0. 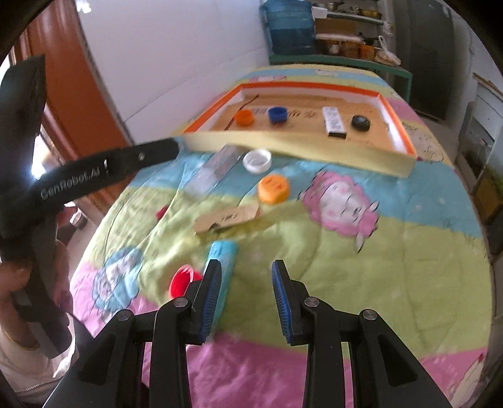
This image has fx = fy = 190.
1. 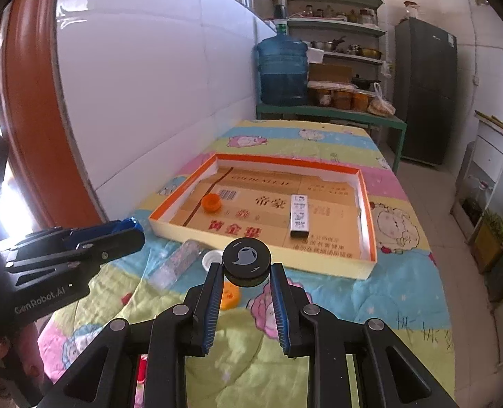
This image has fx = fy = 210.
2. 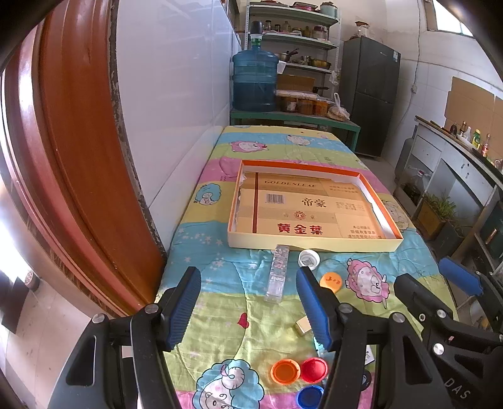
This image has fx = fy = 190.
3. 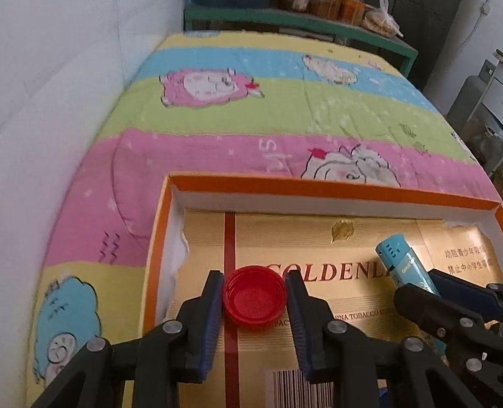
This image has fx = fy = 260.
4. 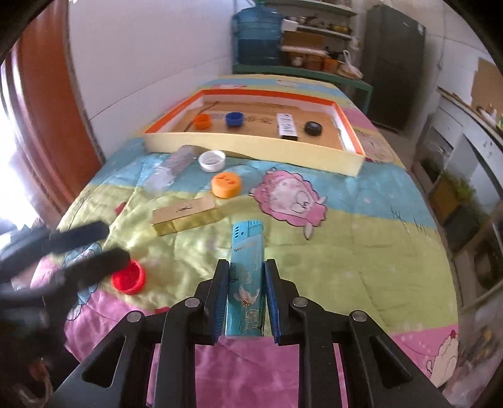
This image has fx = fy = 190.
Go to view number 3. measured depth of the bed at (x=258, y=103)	259 millimetres
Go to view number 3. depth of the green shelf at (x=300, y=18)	626 millimetres
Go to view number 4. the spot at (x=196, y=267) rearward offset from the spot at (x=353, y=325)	86 millimetres
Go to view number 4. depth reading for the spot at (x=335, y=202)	189 millimetres
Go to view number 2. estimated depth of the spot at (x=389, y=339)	48 millimetres
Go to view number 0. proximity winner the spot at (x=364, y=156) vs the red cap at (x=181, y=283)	the red cap at (x=181, y=283)
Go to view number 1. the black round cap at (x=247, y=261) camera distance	120 millimetres
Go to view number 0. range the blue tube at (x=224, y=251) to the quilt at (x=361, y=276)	109 millimetres
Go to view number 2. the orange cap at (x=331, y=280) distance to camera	229 millimetres
